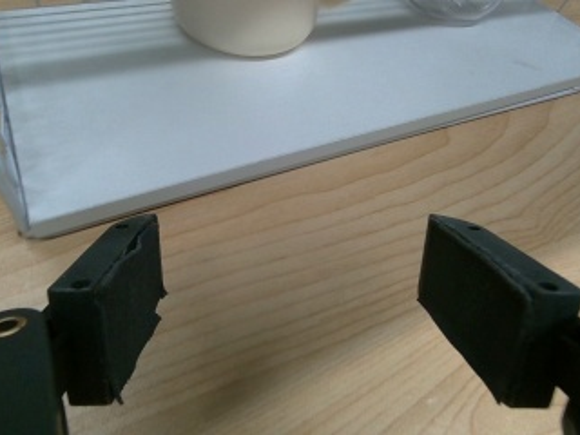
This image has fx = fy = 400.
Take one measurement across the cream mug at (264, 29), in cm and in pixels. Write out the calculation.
Real size ≈ 7.3 cm
Edge pixels: (182, 29), (312, 29)
Apparent size = 312 − 182 = 130 px
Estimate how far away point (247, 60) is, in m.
0.217
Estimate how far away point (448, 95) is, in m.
0.221
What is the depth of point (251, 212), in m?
0.177
